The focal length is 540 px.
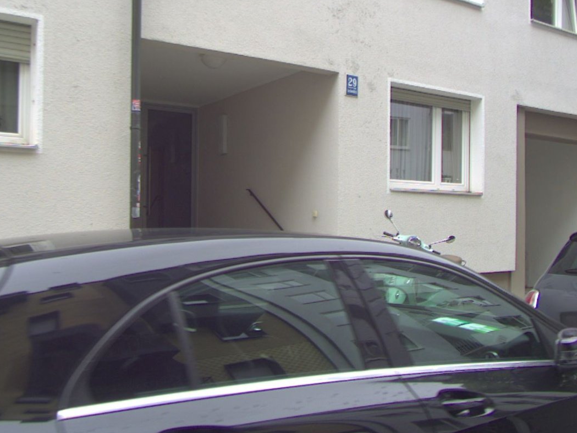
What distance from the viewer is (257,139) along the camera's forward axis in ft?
27.9

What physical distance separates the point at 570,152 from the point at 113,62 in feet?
34.8

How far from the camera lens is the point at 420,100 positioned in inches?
329

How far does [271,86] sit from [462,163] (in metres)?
3.24

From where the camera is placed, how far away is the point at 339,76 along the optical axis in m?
7.14

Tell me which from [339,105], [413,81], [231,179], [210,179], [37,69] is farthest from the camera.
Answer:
[210,179]

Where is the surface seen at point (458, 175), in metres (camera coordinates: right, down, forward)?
(2.63, -0.63, 8.90)

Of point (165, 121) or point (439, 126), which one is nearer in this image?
point (439, 126)

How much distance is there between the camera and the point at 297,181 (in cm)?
768

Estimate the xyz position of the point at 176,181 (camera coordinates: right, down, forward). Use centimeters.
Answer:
(-229, -70, 1094)

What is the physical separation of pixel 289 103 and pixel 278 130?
1.47 feet

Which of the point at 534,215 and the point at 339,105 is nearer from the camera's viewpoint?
the point at 339,105

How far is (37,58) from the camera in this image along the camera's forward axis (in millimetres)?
4893

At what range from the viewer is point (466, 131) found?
29.2ft

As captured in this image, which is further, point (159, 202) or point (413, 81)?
point (159, 202)

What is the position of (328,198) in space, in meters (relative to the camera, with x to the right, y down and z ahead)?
(0.51, -0.22, 7.18)

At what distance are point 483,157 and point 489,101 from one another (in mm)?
864

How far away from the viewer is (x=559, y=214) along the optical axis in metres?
12.7

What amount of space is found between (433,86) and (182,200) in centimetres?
517

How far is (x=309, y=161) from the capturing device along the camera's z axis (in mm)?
7475

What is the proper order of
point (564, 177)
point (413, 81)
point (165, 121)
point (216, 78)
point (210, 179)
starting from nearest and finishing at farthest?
point (413, 81)
point (216, 78)
point (210, 179)
point (165, 121)
point (564, 177)

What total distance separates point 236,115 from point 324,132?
2335 mm

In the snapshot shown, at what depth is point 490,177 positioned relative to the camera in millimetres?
9010
